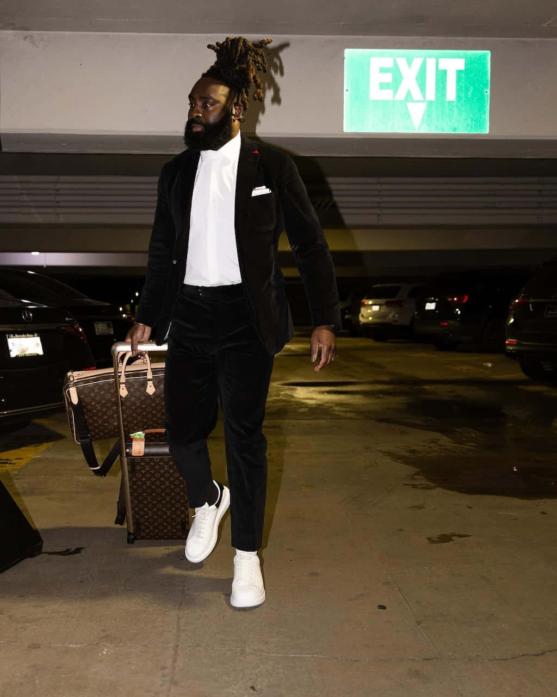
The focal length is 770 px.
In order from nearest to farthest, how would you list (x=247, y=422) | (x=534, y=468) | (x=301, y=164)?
(x=247, y=422)
(x=534, y=468)
(x=301, y=164)

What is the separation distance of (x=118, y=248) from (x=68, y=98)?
32.9 feet

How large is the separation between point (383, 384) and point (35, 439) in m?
5.40

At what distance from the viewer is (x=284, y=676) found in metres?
2.38

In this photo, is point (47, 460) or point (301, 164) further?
point (301, 164)

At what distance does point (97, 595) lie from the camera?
9.93 ft

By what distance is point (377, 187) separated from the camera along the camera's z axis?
41.9 feet

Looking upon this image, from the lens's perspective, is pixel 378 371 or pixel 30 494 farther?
pixel 378 371

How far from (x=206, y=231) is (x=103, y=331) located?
241 inches

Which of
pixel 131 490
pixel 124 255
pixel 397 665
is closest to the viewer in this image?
pixel 397 665

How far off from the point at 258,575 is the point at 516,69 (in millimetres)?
4495

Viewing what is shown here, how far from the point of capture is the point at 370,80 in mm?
5711

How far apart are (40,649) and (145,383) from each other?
51.6 inches

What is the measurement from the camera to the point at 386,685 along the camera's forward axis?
2.34 m

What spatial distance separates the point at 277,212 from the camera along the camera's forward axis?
3.04 metres

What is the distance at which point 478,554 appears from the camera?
11.6ft

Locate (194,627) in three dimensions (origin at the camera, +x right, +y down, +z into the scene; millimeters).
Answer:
(-296, 982, 2723)

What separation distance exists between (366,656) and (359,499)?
2.04 m

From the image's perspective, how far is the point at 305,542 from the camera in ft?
12.2

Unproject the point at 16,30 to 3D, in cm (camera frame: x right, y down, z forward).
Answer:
(-189, -228, 556)

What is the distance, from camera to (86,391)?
3.58 meters

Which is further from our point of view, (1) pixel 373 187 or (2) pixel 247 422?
(1) pixel 373 187

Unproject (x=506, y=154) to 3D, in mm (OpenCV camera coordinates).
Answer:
(1892, -1608, 6410)
